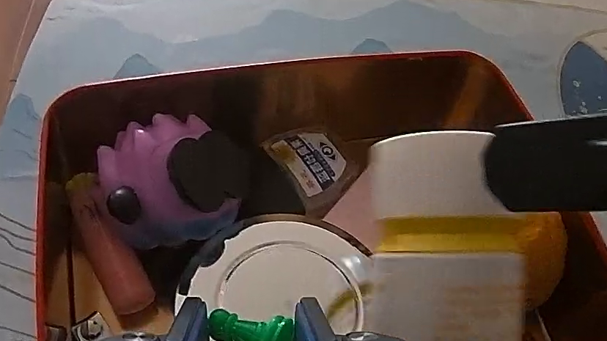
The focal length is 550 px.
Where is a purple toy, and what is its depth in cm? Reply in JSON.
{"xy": [173, 179], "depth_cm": 17.5}
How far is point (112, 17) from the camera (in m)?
0.31
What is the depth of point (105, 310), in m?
0.20
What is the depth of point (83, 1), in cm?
32.1
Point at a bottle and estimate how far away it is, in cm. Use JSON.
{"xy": [449, 265], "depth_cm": 13.8}
